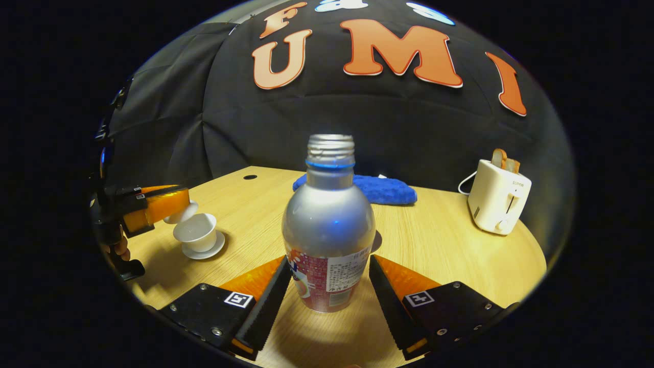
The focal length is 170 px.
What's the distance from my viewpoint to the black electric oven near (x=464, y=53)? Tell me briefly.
I can't answer that: there isn't a black electric oven in the photo.
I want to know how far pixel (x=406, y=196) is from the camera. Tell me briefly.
Roughly 34 cm.
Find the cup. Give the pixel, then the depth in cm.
(x=196, y=232), 20 cm
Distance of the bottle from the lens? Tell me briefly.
It's 8 cm away.
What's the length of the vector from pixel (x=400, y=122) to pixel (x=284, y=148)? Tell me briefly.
It comes to 40 cm.
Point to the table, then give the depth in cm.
(x=434, y=240), 23 cm
